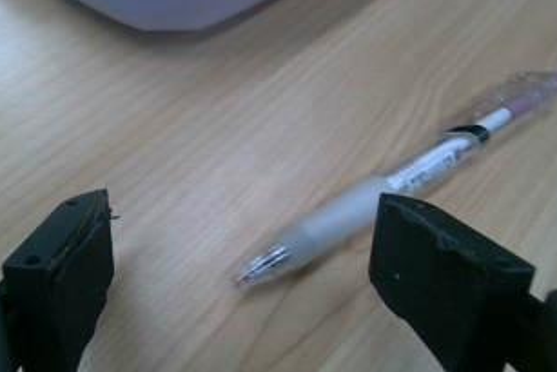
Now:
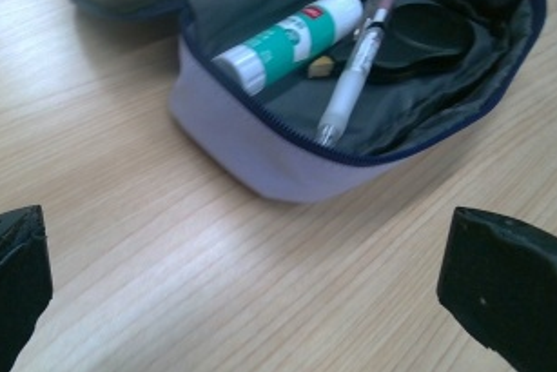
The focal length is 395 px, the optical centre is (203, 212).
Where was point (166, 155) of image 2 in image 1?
[38, 20]
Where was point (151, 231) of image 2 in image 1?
[19, 93]
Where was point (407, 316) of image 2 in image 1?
[326, 139]
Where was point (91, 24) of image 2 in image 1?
out of view
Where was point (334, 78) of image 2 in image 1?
out of view
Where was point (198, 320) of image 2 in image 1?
[74, 171]
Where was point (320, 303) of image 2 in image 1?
[221, 138]
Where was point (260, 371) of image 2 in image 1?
[149, 213]
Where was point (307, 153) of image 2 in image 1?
out of view
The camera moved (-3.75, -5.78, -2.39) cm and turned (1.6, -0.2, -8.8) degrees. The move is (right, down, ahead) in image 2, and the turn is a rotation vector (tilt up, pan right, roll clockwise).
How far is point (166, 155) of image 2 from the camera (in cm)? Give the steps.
In image 1: (38, 20)
Lens distortion: small
Corrected for the turn = (38, 20) rotated by (-1.6, 0.2, 8.8) degrees = (72, 11)
Disparity in y = 11 - 155 = -144 px
Pixels from centre = 11 - 212 = -201 px
Depth = (focal length · move down - pixels from centre · move ahead) / disparity = (395 · (-5.78) - (-201) · (-2.39)) / (-144) = (-2283.1 - 480.39) / (-144) = -2763.49 / (-144) = 19.2 cm
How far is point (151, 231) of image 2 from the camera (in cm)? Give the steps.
In image 1: (19, 93)
Lens distortion: small
Corrected for the turn = (19, 93) rotated by (-1.6, 0.2, 8.8) degrees = (42, 79)
Disparity in y = 79 - 231 = -152 px
Pixels from centre = 79 - 212 = -133 px
Depth = (focal length · move down - pixels from centre · move ahead) / disparity = (395 · (-5.78) - (-133) · (-2.39)) / (-152) = (-2283.1 - 317.87) / (-152) = -2600.97 / (-152) = 17.1 cm
